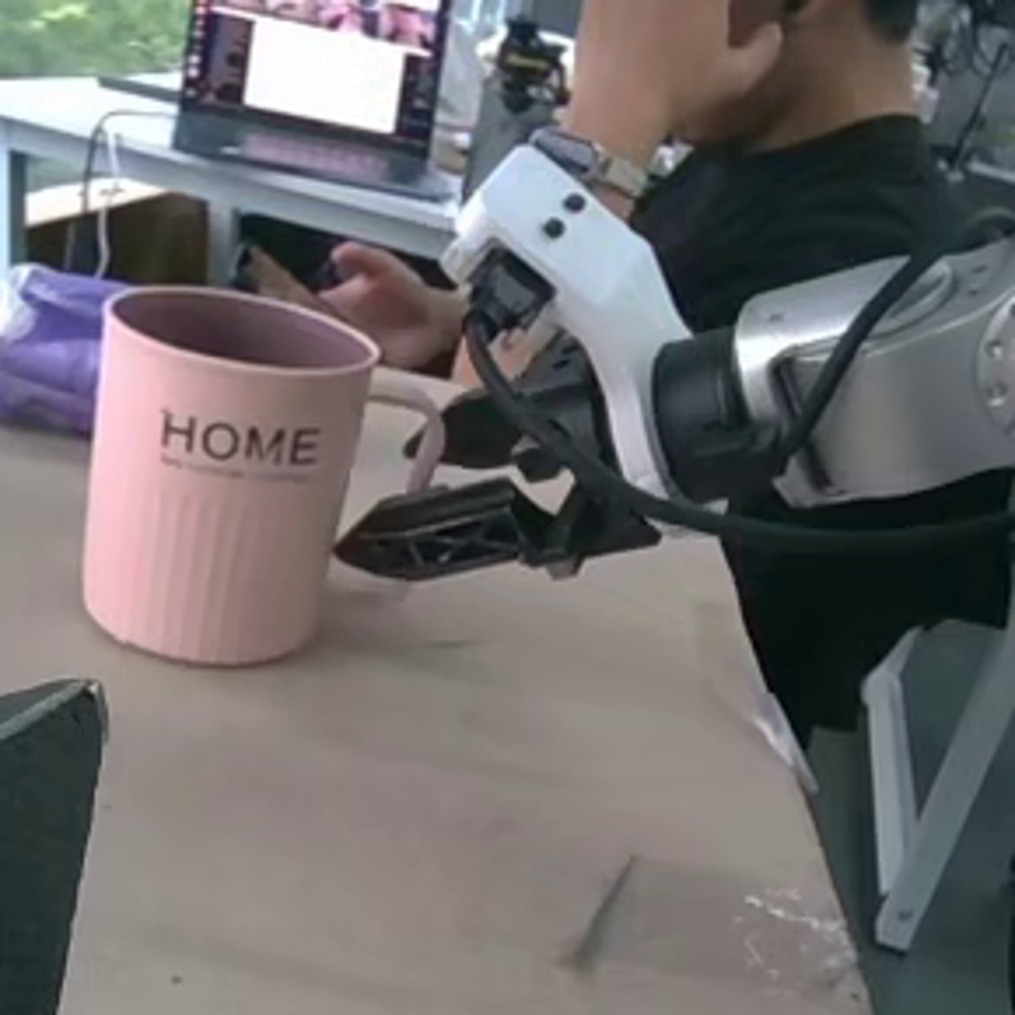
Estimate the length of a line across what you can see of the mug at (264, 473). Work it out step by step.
Physical size ≈ 11.9 cm
Edge pixels: (245, 661), (282, 306)
Size in the image = √((282 − 245)² + (661 − 306)²) = 357 px
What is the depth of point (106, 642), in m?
0.425
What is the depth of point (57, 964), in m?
0.093
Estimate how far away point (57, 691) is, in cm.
9.5
